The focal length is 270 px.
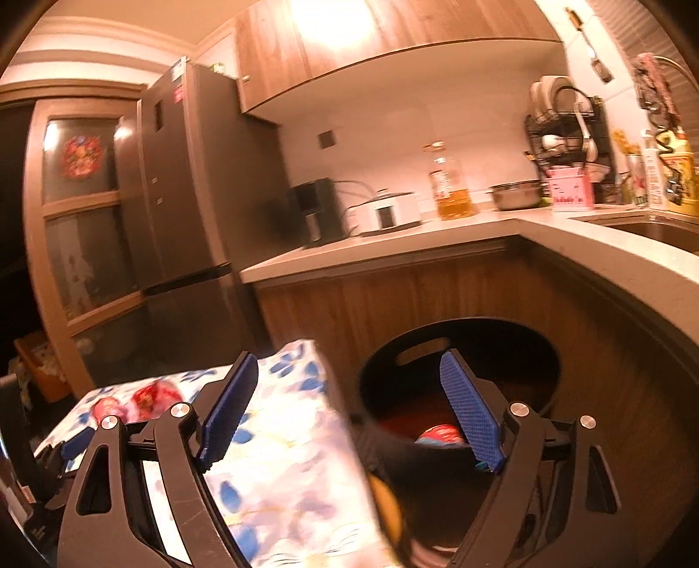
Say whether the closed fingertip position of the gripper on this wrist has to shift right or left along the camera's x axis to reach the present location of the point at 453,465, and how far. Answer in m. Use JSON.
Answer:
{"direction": "right", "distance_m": 0.078}

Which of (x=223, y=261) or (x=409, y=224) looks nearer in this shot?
(x=223, y=261)

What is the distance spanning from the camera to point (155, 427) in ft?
0.193

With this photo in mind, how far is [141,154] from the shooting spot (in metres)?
0.859

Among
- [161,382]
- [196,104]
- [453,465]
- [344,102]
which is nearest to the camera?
[453,465]

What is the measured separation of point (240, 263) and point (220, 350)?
0.367 metres

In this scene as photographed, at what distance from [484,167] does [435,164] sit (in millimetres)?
328

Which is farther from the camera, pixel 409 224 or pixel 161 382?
pixel 409 224

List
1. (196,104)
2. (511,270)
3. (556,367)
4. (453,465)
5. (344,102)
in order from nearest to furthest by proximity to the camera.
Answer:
1. (453,465)
2. (556,367)
3. (511,270)
4. (196,104)
5. (344,102)

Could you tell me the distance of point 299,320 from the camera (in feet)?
3.259

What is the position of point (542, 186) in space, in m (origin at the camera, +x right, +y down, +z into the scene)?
(0.811, -0.413, 0.849)

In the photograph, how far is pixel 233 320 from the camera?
3.037ft

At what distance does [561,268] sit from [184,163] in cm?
119.3

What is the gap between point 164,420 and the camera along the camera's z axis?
2.44 inches

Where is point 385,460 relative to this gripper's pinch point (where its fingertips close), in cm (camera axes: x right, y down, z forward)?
(3.4, 12.6, 8.2)

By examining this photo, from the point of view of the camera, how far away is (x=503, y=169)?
1.069 m

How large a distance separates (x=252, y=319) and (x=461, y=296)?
0.767 meters

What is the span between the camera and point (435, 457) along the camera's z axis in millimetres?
162

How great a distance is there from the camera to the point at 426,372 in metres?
0.365

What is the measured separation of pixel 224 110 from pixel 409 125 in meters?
0.885

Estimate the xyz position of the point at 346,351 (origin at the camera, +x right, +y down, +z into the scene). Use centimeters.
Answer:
(-0.5, 24.2, 96.9)

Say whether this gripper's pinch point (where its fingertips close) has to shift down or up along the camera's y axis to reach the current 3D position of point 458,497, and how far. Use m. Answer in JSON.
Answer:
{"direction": "down", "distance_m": 0.157}

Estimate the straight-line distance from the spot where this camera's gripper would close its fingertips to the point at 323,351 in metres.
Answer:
0.902

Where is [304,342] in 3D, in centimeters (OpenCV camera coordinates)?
(-9.3, 12.2, 56.9)

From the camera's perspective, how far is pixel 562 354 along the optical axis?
441 mm

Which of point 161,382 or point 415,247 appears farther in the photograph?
point 415,247

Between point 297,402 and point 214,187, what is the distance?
2.820 ft
